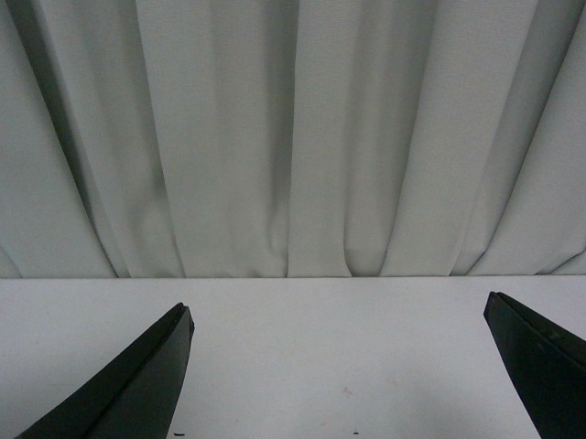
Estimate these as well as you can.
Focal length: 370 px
camera proximity point (519,263) vs point (204,101) - Point (204,101)
distance camera to the white table located at (330,347) - 40.6 centimeters
distance from camera to point (160,243) - 46.8 centimeters
closest between point (119,31) and point (222,294) - Point (119,31)
estimated depth of point (527,75) - 33.6 centimeters
Distance (point (47,318), the white table located at (330,347)) - 35.3 centimeters
point (47,318) depth from viewpoint - 45.2 centimeters
